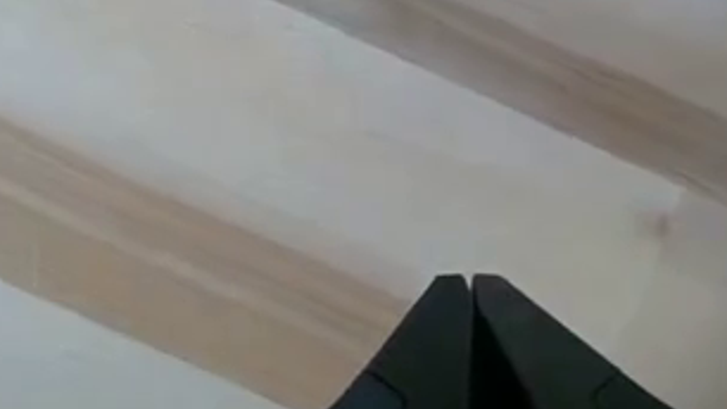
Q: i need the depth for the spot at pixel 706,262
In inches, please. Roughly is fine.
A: 8 in
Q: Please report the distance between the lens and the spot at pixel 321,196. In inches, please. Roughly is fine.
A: 8 in
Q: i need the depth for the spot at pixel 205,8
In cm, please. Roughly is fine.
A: 19 cm
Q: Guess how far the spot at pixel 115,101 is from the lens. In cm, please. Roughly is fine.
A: 19 cm
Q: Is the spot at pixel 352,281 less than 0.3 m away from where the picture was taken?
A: yes
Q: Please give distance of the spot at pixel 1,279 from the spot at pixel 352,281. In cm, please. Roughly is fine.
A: 9 cm
